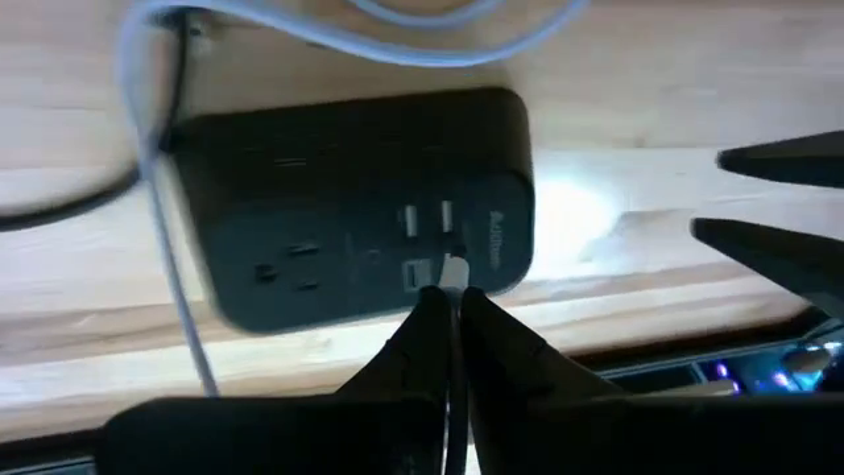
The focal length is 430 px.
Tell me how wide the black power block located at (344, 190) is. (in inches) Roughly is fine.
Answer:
3
